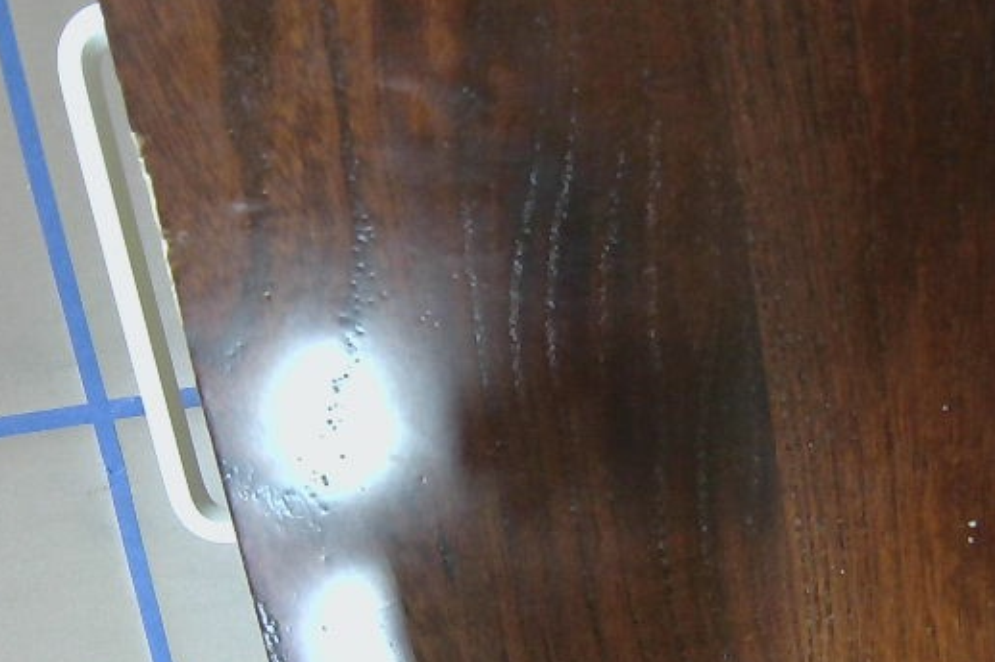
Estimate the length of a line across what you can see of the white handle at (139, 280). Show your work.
Actual span: about 16.3 cm
Edges: (72, 18), (205, 538)
Apparent span = sqrt((205 - 72)^2 + (538 - 18)^2) = 537 px
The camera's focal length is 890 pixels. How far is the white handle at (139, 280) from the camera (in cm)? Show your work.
Depth = focal length * actual span / apparent span = 890 * 16.3 / 537 = 27.0 cm
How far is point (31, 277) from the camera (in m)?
0.436
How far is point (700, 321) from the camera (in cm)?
23.3
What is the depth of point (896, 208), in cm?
22.8
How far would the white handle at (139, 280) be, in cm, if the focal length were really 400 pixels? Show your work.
Depth = focal length * actual span / apparent span = 400 * 16.3 / 537 = 12.1 cm
